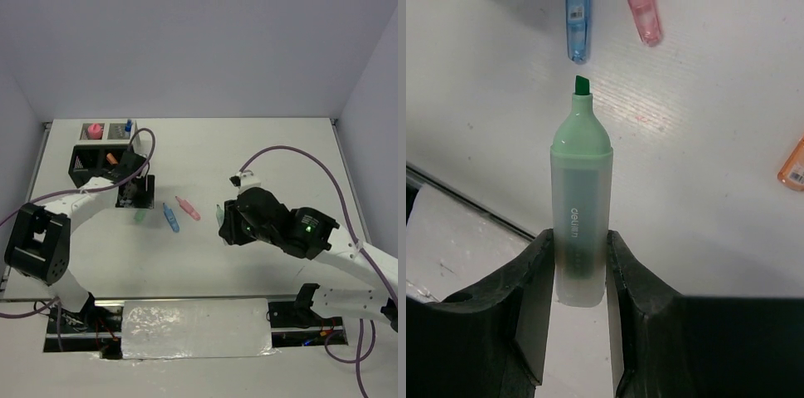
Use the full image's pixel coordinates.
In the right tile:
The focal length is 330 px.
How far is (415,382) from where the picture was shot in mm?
38

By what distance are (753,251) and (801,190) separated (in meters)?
0.072

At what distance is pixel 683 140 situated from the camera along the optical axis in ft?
1.095

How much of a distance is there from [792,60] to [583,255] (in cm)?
28.7

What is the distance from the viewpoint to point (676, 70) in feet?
1.077

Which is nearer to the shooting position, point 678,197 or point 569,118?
point 569,118

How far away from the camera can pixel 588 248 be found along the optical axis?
0.137 metres

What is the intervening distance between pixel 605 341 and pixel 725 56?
329mm

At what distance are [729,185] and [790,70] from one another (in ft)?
0.390

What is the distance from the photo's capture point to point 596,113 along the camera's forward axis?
355 mm

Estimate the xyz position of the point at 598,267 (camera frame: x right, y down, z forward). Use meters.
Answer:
(-0.003, 0.031, 0.144)

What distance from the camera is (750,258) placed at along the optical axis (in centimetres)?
32.8

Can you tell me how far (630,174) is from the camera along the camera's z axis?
35.2 cm

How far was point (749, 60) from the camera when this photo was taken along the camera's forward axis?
310 mm

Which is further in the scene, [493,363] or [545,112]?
[545,112]

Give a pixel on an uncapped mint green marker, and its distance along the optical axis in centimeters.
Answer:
(582, 174), 12.0 centimeters

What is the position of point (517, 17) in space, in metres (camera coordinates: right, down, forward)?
(-0.101, -0.210, 0.367)
